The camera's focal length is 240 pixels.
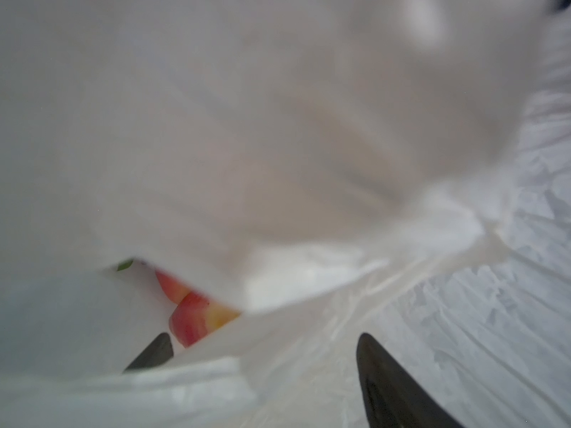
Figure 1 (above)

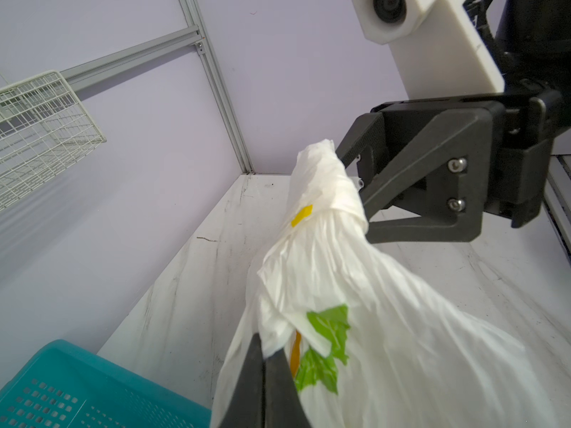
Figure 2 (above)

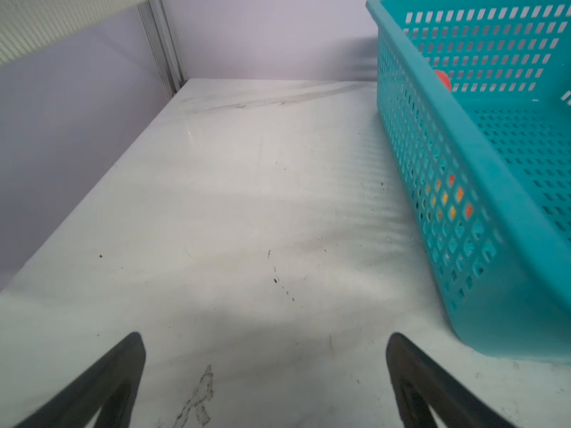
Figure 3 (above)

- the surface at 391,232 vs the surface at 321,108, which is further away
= surface at 321,108
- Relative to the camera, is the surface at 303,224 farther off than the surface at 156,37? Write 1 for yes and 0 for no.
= 0
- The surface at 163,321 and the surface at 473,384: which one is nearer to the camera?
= surface at 473,384
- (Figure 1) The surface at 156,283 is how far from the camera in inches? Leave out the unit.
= 8.0
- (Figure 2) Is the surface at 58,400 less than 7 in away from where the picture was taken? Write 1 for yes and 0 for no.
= 0
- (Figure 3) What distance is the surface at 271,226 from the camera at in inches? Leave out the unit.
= 8.2
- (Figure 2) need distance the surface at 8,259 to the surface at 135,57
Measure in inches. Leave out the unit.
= 15.8
